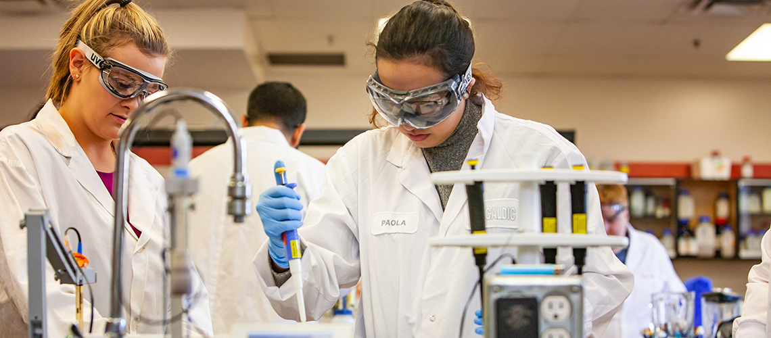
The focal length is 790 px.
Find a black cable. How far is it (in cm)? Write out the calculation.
Location: (84, 278)
Endpoints: (70, 228), (92, 331)
Span in the image = √((92 - 70)² + (331 - 228)²) = 105 px
Real span ≈ 14.6 cm
Distance = focal length · real span / span in the image = 790 · 14.6 / 105 = 109.8 cm
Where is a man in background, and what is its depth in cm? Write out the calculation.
Location: (243, 239)
Endpoints: (214, 330), (281, 82)
Span in the image = √((281 - 214)² + (330 - 82)²) = 257 px
Real span ≈ 69.3 cm
Distance = focal length · real span / span in the image = 790 · 69.3 / 257 = 213.0 cm
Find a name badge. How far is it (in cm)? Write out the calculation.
Location: (395, 222)
Endpoints: (372, 224), (417, 222)
Span in the image = √((417 - 372)² + (224 - 222)²) = 45 px
Real span ≈ 7.8 cm
Distance = focal length · real span / span in the image = 790 · 7.8 / 45 = 136.9 cm
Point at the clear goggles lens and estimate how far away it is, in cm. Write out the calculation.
Location: (418, 101)
Endpoints: (372, 105), (461, 97)
Span in the image = √((461 - 372)² + (105 - 97)²) = 89 px
Real span ≈ 14.4 cm
Distance = focal length · real span / span in the image = 790 · 14.4 / 89 = 127.8 cm
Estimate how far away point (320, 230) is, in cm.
138.3
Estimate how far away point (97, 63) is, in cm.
133.2
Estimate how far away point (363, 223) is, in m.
1.413
